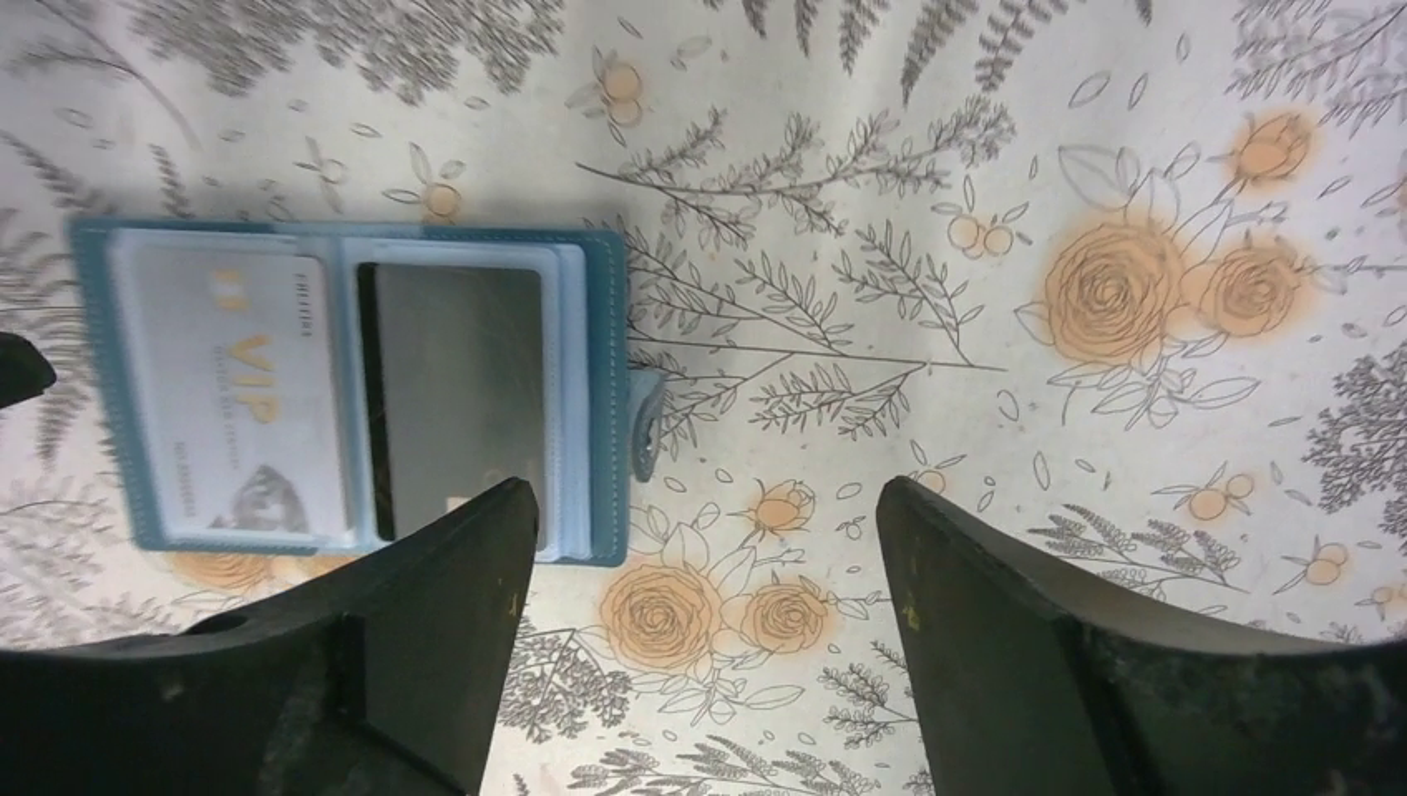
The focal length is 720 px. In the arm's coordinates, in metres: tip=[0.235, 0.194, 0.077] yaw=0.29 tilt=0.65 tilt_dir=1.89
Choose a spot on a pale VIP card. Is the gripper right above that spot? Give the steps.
Pale VIP card: pixel (226, 322)
Where the gripper would land: (714, 412)
Offset right in the image ~ -0.139 m
Offset up in the image ~ 0.029 m
Image right, in the arm's axes = (cos(yaw), sin(yaw)) = (cos(0.29), sin(0.29)) = (0.958, 0.286)
Image up, in the arm's axes = (-sin(yaw), cos(yaw)) = (-0.286, 0.958)
Move = offset right * image right + offset up * image up = -0.139 * (0.958, 0.286) + 0.029 * (-0.286, 0.958) = (-0.141, -0.012) m
Goal = tip + move = (0.235, 0.194) + (-0.141, -0.012) = (0.094, 0.182) m
Distance to move = sqrt((-0.141)**2 + (-0.012)**2) = 0.142 m
Lined up (within 0.02 m)? 0.142 >= 0.02, so no
